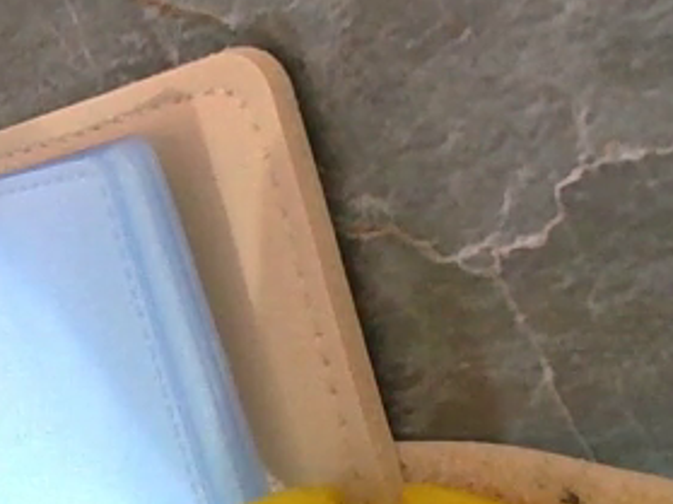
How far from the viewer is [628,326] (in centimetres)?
8.0

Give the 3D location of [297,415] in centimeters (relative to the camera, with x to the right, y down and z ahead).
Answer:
(-0.4, 1.7, 9.8)

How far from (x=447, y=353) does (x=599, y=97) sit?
0.029 meters

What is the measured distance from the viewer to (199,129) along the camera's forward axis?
96 mm

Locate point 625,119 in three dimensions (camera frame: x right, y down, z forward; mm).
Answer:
(23, -11, 75)

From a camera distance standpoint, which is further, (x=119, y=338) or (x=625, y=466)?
(x=119, y=338)

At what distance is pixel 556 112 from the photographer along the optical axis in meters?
0.078

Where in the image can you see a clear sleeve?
(39, 377)

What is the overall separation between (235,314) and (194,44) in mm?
28

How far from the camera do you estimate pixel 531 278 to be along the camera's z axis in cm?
8.3

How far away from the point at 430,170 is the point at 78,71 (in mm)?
44

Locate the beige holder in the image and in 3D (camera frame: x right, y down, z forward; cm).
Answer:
(297, 237), at (-0.4, -0.2, 9.2)

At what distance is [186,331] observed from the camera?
10.0 cm

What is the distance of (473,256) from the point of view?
0.281ft

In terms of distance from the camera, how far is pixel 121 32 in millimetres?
100

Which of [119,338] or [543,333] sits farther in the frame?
[119,338]

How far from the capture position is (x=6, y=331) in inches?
4.50

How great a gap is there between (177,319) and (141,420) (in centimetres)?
1.4
